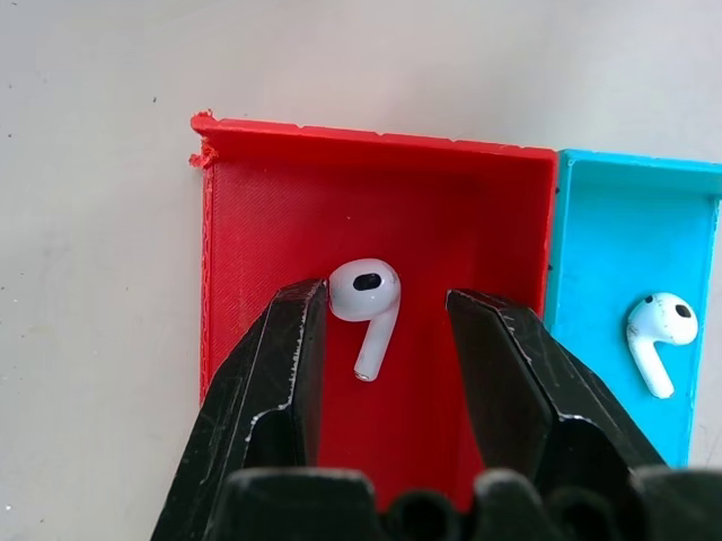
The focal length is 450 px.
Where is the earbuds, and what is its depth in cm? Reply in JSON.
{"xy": [368, 294], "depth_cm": 10.4}
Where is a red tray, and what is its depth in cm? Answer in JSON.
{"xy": [272, 192], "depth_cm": 11.0}
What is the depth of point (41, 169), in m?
0.105
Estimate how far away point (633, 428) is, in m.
0.061
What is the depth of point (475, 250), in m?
0.116
